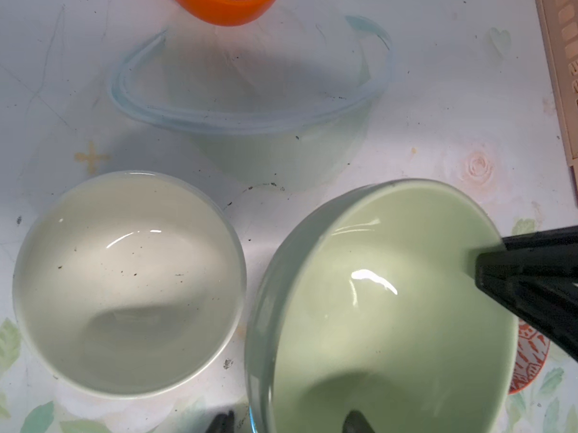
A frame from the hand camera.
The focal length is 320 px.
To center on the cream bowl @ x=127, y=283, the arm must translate left.
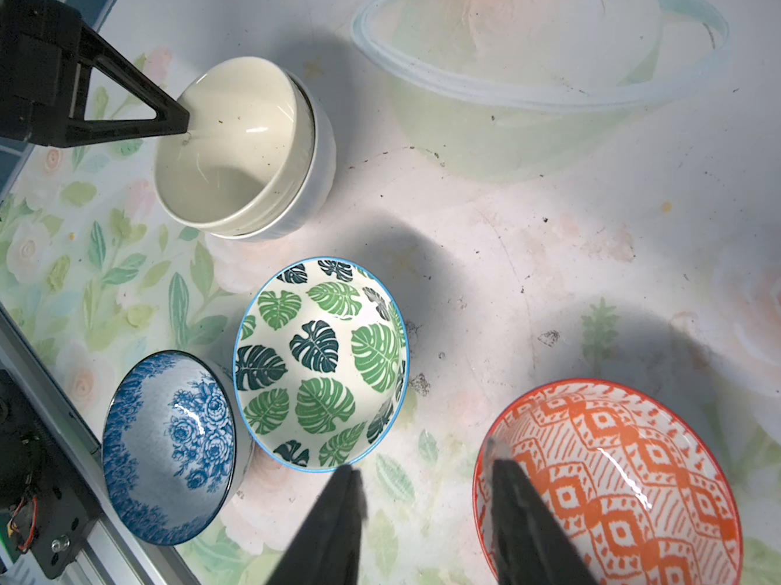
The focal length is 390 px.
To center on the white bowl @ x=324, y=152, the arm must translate left.
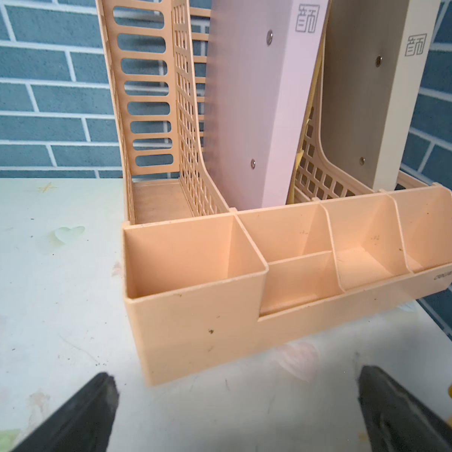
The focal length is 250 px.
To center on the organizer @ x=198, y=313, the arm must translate left.
